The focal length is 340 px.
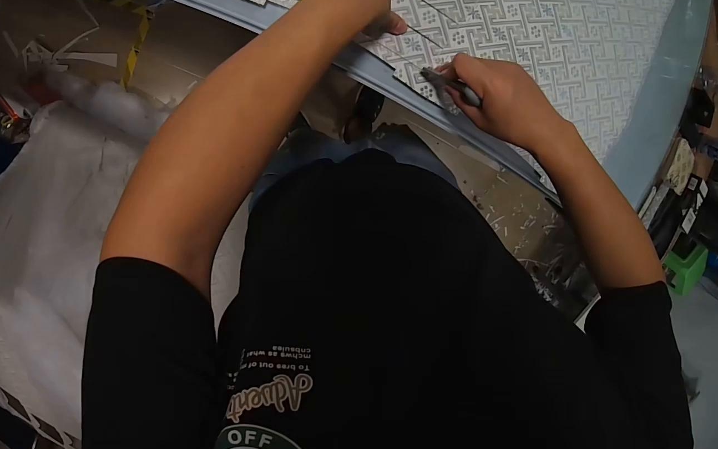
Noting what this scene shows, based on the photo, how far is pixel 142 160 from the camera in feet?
0.613

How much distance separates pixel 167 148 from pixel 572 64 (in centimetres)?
53.0

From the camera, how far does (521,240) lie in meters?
1.671

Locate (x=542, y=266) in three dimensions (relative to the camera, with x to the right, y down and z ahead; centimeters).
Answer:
(106.4, 26.1, 177.4)

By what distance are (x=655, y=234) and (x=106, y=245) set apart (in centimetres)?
97.3

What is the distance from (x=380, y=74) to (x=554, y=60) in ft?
0.872

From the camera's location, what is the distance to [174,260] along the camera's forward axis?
0.189 metres

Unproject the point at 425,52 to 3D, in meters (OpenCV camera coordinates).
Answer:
(0.083, -0.211, 0.379)

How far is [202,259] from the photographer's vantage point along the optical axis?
21.2 centimetres

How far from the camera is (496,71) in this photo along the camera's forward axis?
0.290 metres

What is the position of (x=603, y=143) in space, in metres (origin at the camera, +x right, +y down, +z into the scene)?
(0.421, -0.129, 0.463)

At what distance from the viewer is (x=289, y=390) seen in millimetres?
167

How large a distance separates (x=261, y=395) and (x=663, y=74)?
0.971m

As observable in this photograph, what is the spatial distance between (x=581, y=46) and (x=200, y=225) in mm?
553

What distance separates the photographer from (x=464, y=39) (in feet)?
1.229

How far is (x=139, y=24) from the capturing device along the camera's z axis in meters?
1.031

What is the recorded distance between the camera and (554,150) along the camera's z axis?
0.306 meters

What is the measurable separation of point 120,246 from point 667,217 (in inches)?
37.93
